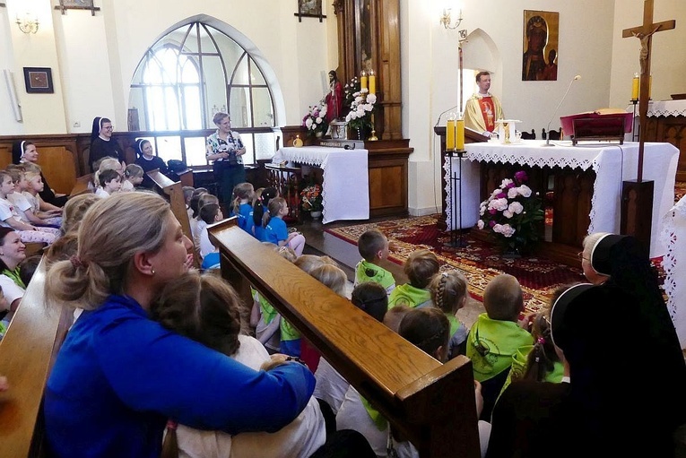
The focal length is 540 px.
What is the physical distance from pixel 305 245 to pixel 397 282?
1.81 metres

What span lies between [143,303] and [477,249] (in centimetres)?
456

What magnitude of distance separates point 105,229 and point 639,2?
9606mm

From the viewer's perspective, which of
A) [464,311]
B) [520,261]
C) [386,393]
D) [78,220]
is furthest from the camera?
[520,261]

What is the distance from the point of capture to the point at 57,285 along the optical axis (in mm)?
1250

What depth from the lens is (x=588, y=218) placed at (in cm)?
472

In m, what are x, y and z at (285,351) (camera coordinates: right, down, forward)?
(-0.29, 0.63, 2.76)

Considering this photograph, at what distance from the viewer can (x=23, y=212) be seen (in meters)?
4.95

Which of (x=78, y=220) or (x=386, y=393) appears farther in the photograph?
(x=78, y=220)

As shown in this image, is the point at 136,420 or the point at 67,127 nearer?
the point at 136,420

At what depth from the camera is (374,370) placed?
105cm

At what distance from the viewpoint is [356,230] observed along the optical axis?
21.6 ft

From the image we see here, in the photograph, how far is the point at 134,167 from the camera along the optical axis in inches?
227

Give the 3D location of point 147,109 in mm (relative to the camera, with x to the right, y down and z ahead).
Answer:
(-3575, -2181, 9852)

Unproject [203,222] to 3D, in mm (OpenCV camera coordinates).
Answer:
(-1217, -55, 4688)

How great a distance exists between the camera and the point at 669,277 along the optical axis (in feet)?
9.95

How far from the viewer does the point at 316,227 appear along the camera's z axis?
6.96 meters

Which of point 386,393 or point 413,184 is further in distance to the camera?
point 413,184

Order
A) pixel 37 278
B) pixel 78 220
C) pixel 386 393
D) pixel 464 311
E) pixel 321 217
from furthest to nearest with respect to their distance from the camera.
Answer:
pixel 321 217 → pixel 464 311 → pixel 78 220 → pixel 37 278 → pixel 386 393

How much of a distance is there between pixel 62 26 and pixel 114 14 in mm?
748

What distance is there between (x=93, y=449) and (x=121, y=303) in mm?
327

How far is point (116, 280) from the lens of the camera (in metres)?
1.25

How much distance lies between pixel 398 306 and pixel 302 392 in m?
0.93
